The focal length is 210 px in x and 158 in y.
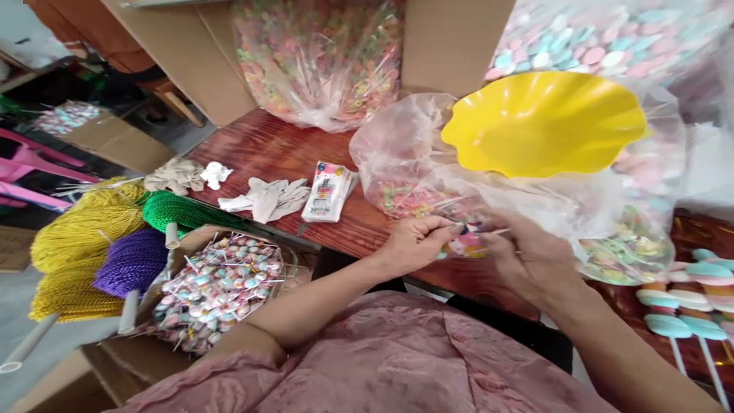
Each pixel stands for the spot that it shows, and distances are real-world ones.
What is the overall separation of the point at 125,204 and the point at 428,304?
3.996 ft

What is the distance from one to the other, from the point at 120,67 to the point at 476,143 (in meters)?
1.928

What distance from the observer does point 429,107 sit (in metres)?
0.359

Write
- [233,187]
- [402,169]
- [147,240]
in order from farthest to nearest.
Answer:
1. [147,240]
2. [233,187]
3. [402,169]

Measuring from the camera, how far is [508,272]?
22.8 cm

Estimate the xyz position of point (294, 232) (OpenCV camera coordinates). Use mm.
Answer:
(-139, 65, 393)

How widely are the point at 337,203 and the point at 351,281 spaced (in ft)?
0.610

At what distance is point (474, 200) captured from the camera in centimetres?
38.7

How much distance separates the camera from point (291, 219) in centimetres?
41.0

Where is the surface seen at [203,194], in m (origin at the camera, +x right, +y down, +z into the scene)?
(-0.376, -0.036, 0.458)

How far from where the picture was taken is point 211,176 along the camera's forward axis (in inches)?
17.66

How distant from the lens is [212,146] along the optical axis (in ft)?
1.753

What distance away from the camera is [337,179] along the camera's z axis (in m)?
0.401

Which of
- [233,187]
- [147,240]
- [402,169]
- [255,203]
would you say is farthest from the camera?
[147,240]

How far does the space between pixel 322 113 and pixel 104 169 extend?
2264mm

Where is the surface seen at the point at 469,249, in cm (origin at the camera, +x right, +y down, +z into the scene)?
(11.7, 6.5, 25.8)

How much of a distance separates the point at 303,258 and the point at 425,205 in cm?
48.8

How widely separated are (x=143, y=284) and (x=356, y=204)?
767 mm

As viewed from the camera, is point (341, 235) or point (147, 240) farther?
point (147, 240)

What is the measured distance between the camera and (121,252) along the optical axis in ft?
2.145

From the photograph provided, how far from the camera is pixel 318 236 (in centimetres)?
38.5

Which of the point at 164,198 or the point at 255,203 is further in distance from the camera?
the point at 164,198
